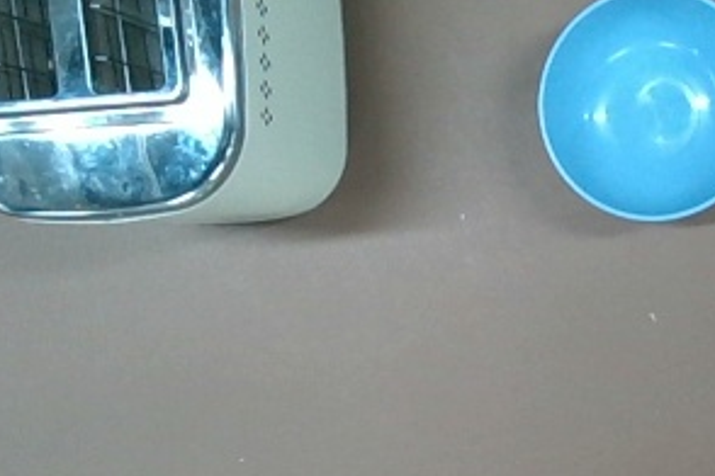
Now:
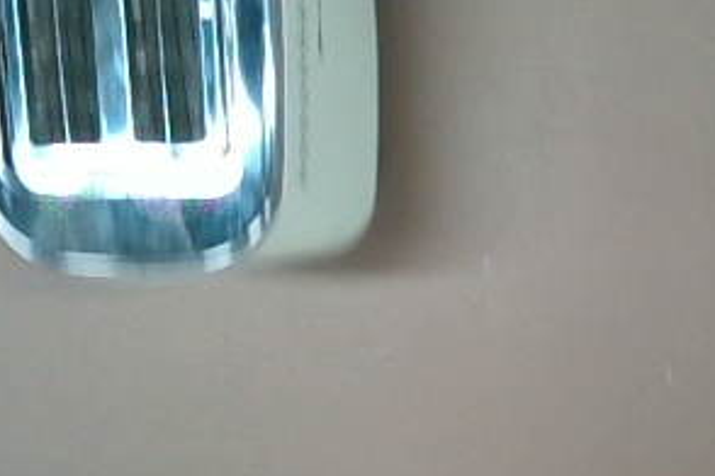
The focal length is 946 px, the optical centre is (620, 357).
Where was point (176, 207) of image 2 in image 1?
[139, 154]
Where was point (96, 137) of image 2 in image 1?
[54, 90]
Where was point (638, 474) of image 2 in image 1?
[629, 421]
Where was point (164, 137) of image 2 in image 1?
[124, 87]
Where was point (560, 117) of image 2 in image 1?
[529, 62]
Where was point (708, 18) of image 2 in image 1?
out of view
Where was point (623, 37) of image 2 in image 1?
out of view
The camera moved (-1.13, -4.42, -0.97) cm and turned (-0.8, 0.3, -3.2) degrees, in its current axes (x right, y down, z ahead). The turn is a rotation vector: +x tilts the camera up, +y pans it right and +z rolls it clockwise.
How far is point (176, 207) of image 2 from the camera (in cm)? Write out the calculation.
Same point in image 1: (139, 154)
Lens distortion: small
Without the rotation = (139, 154) rotated by (0.8, -0.3, 3.2) degrees = (144, 113)
Shift in y = 113 − 207 = -94 px
Pixels from centre = 113 − 357 = -244 px
Depth = (focal length × move down − pixels from centre × move ahead) / shift = (946 × (-4.42) − (-244) × (-0.97)) / (-94) = (-4181.32 − 236.68) / (-94) = -4418 / (-94) = 47.0 cm
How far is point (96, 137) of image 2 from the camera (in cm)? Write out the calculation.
Same point in image 1: (54, 90)
Lens distortion: small
Without the rotation = (54, 90) rotated by (0.8, -0.3, 3.2) degrees = (61, 43)
Shift in y = 43 − 137 = -94 px
Pixels from centre = 43 − 357 = -314 px
Depth = (focal length × move down − pixels from centre × move ahead) / shift = (946 × (-4.42) − (-314) × (-0.97)) / (-94) = (-4181.32 − 304.58) / (-94) = -4485.9 / (-94) = 47.7 cm
